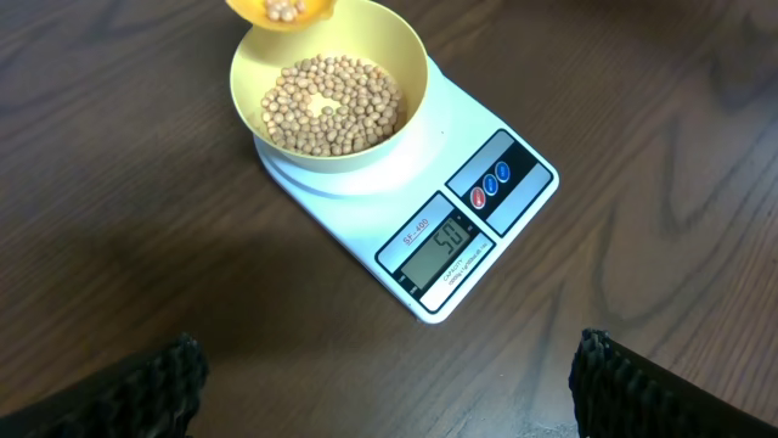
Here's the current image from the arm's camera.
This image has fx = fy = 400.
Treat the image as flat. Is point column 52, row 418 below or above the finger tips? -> In the image, point column 52, row 418 is below the finger tips.
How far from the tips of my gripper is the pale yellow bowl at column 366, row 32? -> The fingertips are 24.5 centimetres from the pale yellow bowl at column 366, row 32.
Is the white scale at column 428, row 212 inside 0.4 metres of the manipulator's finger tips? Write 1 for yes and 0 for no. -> 1
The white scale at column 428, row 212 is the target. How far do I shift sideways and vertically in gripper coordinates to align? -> The alignment correction needed for the white scale at column 428, row 212 in the tool frame is 2.6 centimetres right and 4.4 centimetres down.
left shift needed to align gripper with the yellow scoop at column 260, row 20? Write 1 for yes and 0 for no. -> 1
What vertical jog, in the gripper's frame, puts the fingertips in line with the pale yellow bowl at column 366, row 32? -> The up/down offset of the pale yellow bowl at column 366, row 32 from the tool axis, in gripper coordinates, is 6.8 centimetres up.
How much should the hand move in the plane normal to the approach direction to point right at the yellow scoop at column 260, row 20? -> The sideways and vertical offset from the gripper's axis to the yellow scoop at column 260, row 20 is 6.3 centimetres left and 7.5 centimetres up.
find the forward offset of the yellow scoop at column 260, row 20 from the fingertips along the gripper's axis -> The yellow scoop at column 260, row 20 is 14.2 centimetres ahead.
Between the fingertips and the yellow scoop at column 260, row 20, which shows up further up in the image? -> In the image, the yellow scoop at column 260, row 20 appears further up.
